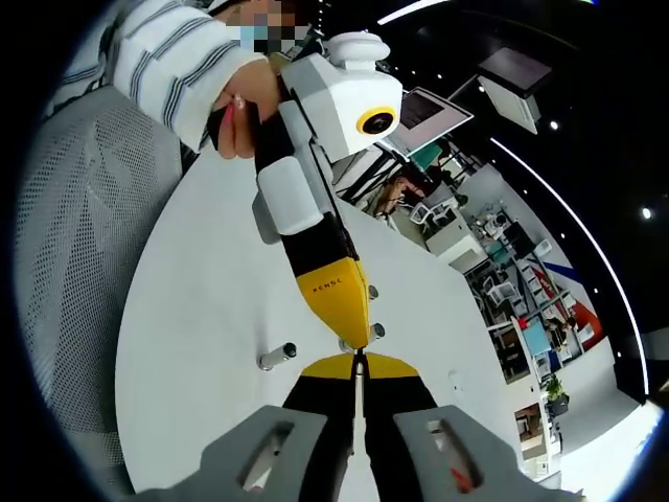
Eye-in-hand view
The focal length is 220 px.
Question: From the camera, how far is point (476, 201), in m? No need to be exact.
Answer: Close to 5.02 meters.

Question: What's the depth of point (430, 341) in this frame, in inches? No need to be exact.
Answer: Maybe 17 inches.

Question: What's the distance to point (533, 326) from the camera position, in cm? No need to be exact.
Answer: Roughly 219 centimeters from the viewpoint.

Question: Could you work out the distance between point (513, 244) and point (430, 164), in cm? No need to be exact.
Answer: Best guess: 269 centimeters.

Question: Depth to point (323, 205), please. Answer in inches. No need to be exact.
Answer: Looks like 4 inches.

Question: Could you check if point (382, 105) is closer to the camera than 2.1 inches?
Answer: No.

